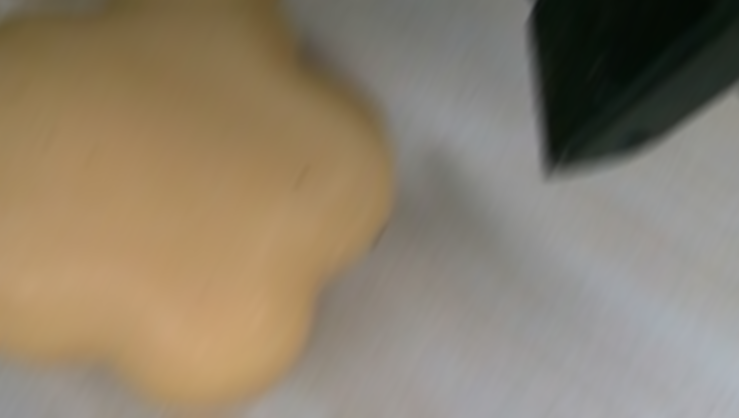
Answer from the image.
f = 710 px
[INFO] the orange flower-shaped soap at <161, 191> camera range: 9.0 cm
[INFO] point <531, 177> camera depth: 13.7 cm
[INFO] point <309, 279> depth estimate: 9.6 cm
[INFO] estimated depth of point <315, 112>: 9.5 cm
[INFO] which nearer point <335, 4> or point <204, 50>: point <204, 50>
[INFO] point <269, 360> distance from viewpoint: 9.5 cm
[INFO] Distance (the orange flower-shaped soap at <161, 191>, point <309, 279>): 2.3 cm
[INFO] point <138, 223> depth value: 9.0 cm
